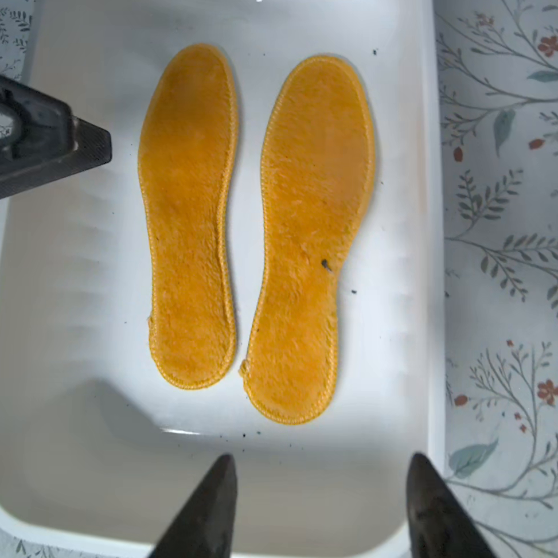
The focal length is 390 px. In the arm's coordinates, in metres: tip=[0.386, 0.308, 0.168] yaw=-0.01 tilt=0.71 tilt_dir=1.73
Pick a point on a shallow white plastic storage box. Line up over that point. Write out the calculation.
Shallow white plastic storage box: at (78, 455)
Where the gripper would land: (361, 405)
Offset right in the image ≈ -0.165 m
Offset up in the image ≈ -0.027 m
Image right, in the arm's axes = (cos(yaw), sin(yaw)) = (cos(-0.01), sin(-0.01)) = (1.000, -0.010)
Image up, in the arm's axes = (-sin(yaw), cos(yaw)) = (0.010, 1.000)
Move = offset right × image right + offset up × image up = -0.165 × (1.000, -0.010) + (-0.027) × (0.010, 1.000) = (-0.165, -0.025) m
Goal = tip + move = (0.386, 0.308) + (-0.165, -0.025) = (0.221, 0.283) m
Length of the move = √((-0.165)² + (-0.025)²) = 0.167 m
Lined up before the move (within 0.02 m)? 0.167 ≥ 0.02, so no
